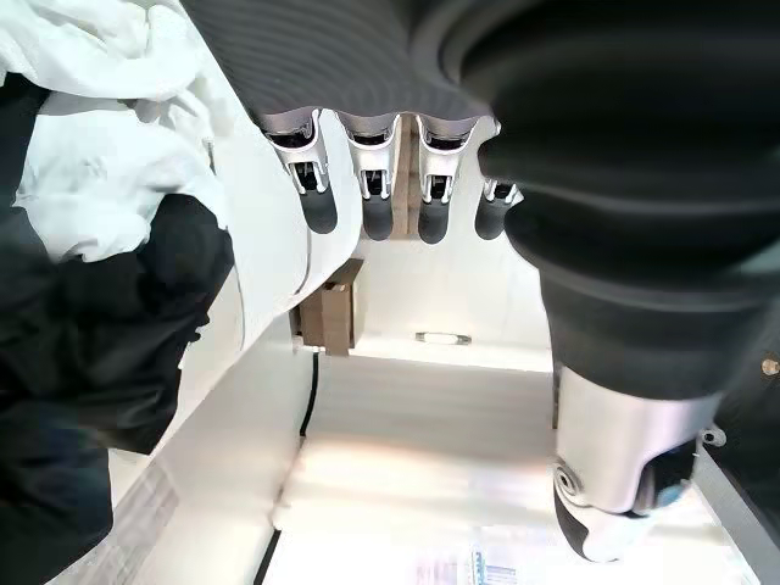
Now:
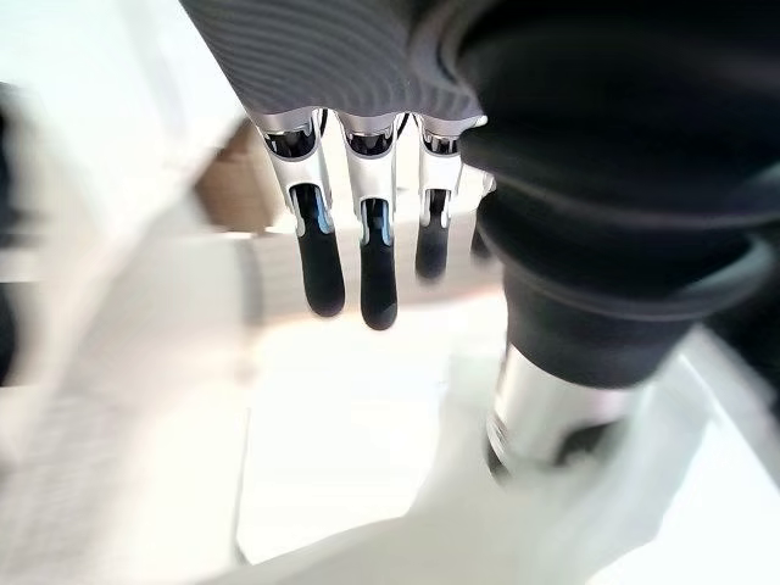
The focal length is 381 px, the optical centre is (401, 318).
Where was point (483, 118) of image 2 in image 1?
on the gripper
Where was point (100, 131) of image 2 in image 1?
[264, 262]
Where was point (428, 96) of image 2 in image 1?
on the gripper
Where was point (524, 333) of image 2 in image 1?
on the gripper
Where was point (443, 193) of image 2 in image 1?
on the gripper
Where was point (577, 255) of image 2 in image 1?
on the gripper
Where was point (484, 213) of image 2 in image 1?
on the gripper
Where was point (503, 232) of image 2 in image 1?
on the gripper
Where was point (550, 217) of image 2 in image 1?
on the gripper
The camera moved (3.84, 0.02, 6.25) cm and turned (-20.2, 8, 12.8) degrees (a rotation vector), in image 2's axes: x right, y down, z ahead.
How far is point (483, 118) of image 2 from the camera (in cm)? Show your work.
In image 1: it moves with the camera, so can't triangulate
Estimated depth ~ 7.1 cm
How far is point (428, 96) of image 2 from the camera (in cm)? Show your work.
In image 1: it moves with the camera, so can't triangulate
Estimated depth ~ 6.6 cm
